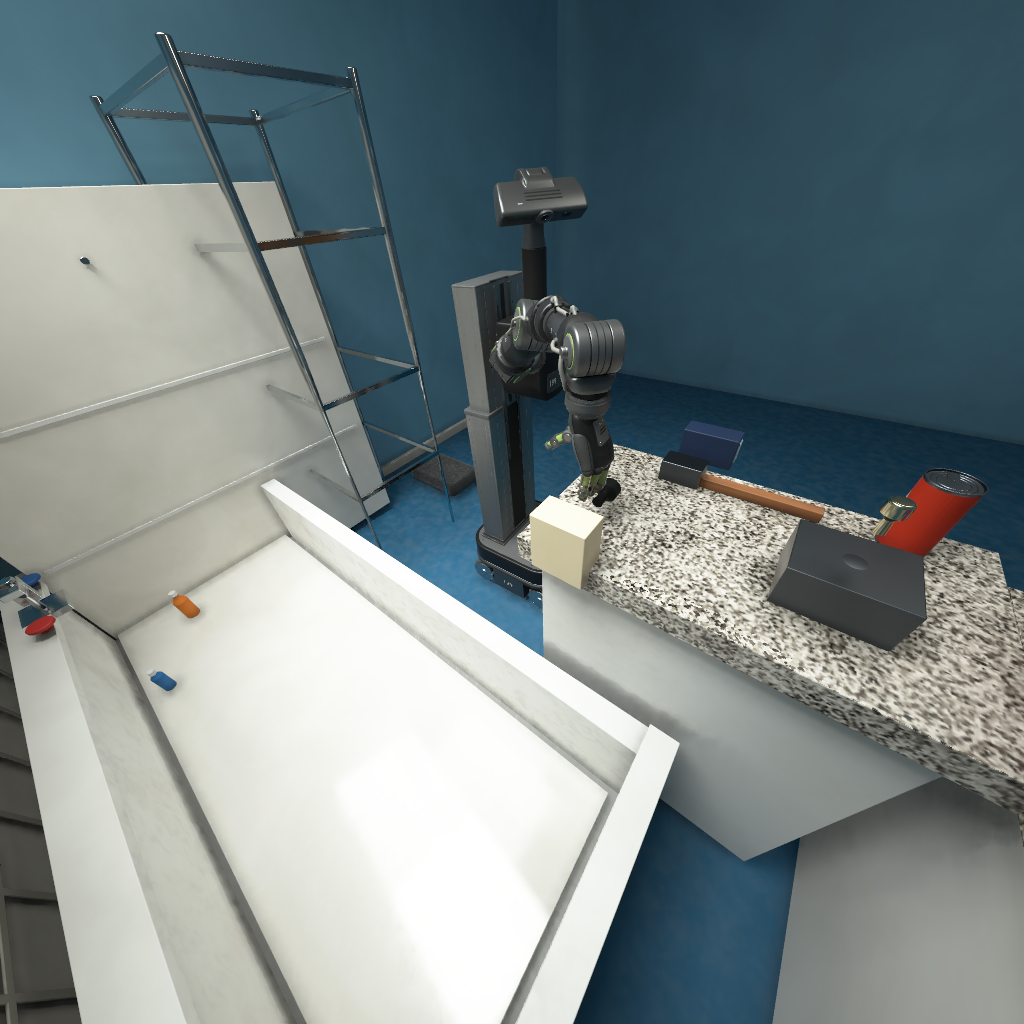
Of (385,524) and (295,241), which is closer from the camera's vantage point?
(295,241)

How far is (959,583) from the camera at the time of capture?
1.787 ft

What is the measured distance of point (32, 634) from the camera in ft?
3.11

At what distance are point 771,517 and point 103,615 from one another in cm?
204.9

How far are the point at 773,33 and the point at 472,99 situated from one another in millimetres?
1667

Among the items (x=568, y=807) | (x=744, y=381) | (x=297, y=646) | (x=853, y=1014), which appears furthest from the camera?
(x=744, y=381)

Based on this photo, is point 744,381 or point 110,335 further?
point 744,381

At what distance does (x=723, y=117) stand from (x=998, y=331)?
6.664 feet

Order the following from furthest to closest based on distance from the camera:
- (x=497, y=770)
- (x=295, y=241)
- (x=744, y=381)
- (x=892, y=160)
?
1. (x=744, y=381)
2. (x=892, y=160)
3. (x=295, y=241)
4. (x=497, y=770)

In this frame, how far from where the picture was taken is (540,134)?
2.53m

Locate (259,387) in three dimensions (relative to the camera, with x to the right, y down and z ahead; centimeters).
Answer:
(-98.0, -48.3, 142.7)

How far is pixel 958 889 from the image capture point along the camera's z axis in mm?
499

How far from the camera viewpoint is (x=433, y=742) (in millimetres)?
1011

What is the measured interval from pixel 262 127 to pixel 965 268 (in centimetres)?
347.3

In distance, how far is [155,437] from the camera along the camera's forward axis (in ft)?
4.07

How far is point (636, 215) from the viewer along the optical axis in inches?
110.57

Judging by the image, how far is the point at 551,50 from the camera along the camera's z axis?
7.733 feet

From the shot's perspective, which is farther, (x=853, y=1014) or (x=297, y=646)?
(x=297, y=646)

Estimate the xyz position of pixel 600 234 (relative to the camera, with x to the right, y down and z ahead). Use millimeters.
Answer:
(728, -2282, 3026)

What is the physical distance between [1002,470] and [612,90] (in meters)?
3.40

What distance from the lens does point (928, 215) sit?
2.01 metres

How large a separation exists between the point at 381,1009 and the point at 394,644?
0.75m

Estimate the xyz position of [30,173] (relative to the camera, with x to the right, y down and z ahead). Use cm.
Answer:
(-142.7, -100.3, 109.0)
